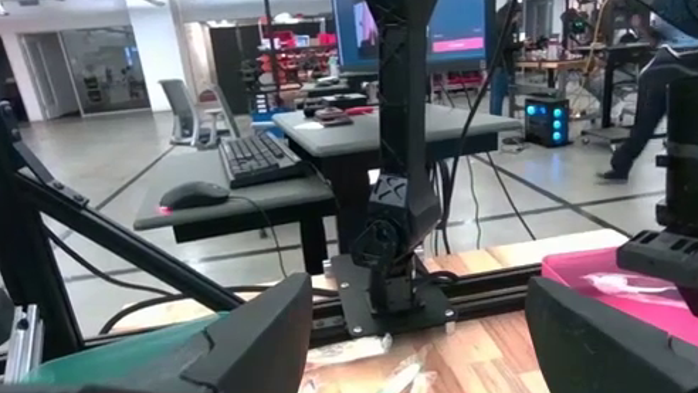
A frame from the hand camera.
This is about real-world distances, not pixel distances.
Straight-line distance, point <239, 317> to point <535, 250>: 67.0 centimeters.
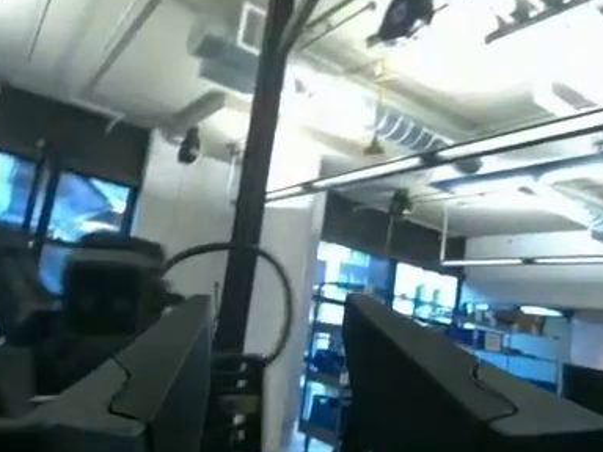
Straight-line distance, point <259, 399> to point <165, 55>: 392.0 centimeters.
